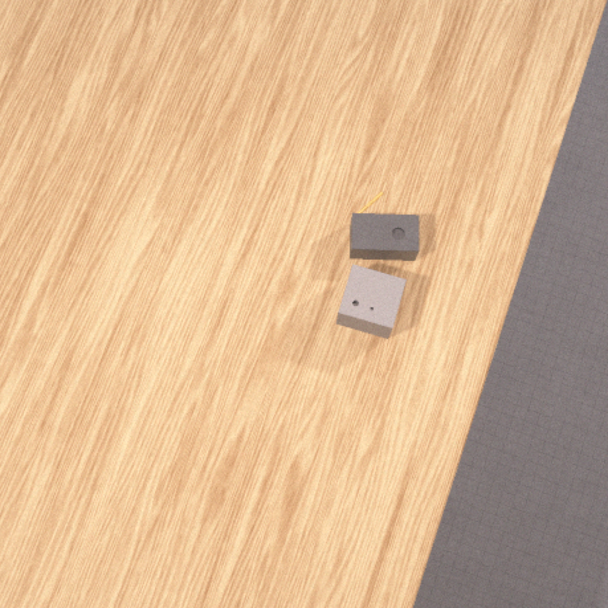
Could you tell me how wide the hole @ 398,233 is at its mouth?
0.015 m
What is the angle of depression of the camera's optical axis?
75 degrees
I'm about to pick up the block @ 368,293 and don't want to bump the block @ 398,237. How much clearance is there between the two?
0.023 m
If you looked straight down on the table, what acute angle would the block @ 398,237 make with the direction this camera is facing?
88 degrees
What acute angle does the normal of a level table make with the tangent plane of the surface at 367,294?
90 degrees
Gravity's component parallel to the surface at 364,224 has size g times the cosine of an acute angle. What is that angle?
90 degrees
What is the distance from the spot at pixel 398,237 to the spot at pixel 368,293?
0.084 m
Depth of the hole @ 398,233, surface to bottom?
0.006 m
